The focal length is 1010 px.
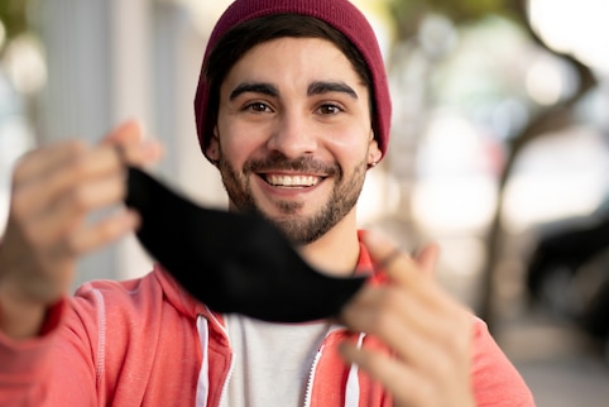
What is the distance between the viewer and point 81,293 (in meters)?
2.22

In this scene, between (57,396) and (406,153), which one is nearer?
(57,396)

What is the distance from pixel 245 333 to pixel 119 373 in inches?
11.8

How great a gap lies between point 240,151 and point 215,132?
229 millimetres

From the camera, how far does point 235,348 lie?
7.32 ft

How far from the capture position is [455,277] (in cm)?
1618

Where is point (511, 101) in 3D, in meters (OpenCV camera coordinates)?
(7.88, -3.88, 38.62)

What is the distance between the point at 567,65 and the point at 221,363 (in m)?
8.18

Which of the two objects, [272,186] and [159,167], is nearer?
[272,186]

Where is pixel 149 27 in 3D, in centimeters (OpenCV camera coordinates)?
(-176, -200, 1141)

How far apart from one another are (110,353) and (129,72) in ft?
22.1

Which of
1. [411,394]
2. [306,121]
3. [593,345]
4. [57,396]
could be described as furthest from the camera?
[593,345]

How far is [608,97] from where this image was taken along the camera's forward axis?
20.9 meters

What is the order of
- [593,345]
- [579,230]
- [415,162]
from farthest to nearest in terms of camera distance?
[415,162]
[579,230]
[593,345]

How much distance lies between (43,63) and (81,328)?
5.96 metres

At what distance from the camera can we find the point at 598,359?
10.7 meters

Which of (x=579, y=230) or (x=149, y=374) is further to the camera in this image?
(x=579, y=230)

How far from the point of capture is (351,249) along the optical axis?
241cm

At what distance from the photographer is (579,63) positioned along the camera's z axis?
955 cm

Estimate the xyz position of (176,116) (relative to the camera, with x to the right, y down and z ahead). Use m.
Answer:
(-1.71, -1.15, 13.40)

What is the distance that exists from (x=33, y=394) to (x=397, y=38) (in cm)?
2031

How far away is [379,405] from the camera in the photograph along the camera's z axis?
6.83 ft

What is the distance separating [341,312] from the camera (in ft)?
5.20
